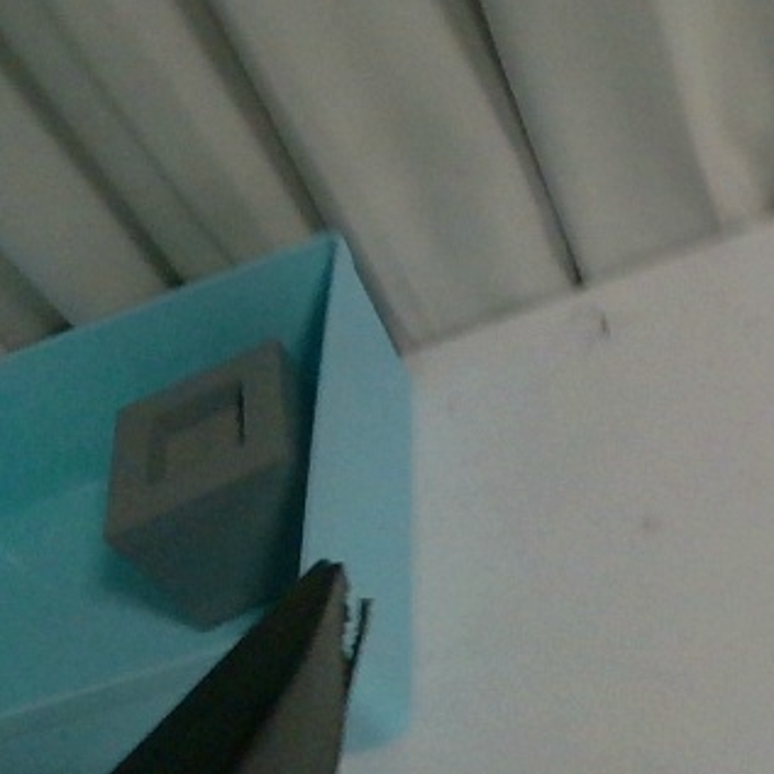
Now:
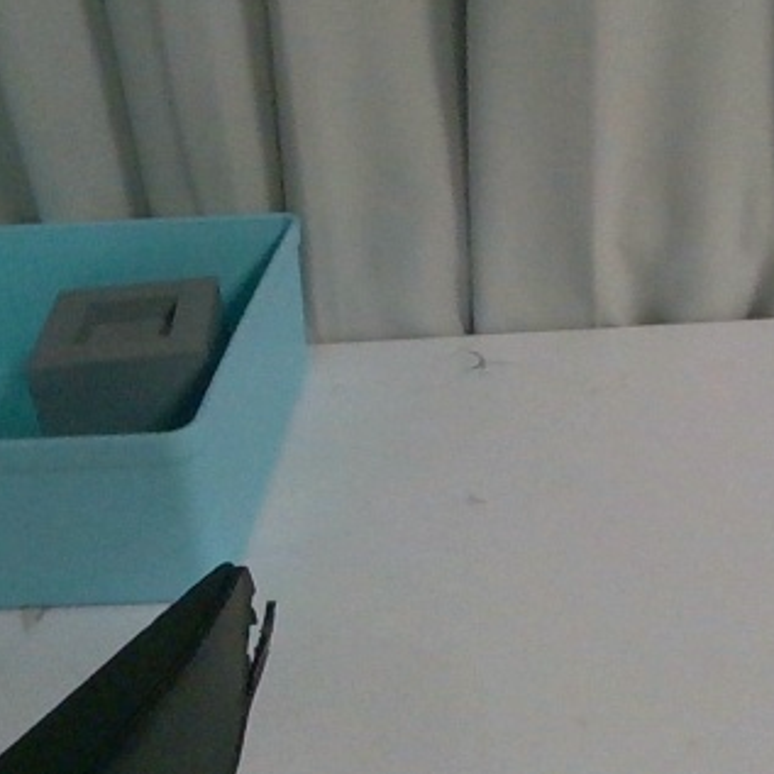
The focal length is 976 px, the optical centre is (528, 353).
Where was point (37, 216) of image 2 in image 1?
[63, 315]
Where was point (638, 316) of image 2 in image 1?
[768, 199]
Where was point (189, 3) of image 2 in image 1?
[121, 40]
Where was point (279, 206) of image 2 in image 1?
[315, 221]
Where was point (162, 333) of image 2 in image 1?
[238, 437]
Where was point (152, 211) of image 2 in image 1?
[178, 272]
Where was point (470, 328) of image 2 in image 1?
[577, 278]
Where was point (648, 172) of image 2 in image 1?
[737, 35]
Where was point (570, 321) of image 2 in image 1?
[690, 234]
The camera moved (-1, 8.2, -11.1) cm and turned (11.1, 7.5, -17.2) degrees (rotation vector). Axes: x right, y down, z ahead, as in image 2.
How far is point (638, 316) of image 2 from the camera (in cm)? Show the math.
In image 1: (768, 199)
Lens distortion: small
Without the rotation = (768, 199) rotated by (-11.1, -7.5, 17.2) degrees = (642, 445)
Disparity in y = 445 - 316 = 129 px
Pixels from centre = 445 - 353 = 92 px
Depth = (focal length * move down - pixels from centre * move ahead) / disparity = (976 * 8.2 - 92 * (-11.1)) / 129 = (8003.2 - (-1021.2)) / 129 = 9024.4 / 129 = 70.0 cm
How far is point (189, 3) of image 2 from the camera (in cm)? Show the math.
In image 1: (121, 40)
Lens distortion: small
Without the rotation = (121, 40) rotated by (-11.1, -7.5, 17.2) degrees = (77, 101)
Disparity in x = 77 - 189 = -112 px
Pixels from centre = 77 - 528 = -451 px
Depth = (focal length * move right - pixels from centre * move ahead) / disparity = (976 * (-1) - (-451) * (-11.1)) / (-112) = (-976 - 5006.1) / (-112) = -5982.1 / (-112) = 53.4 cm
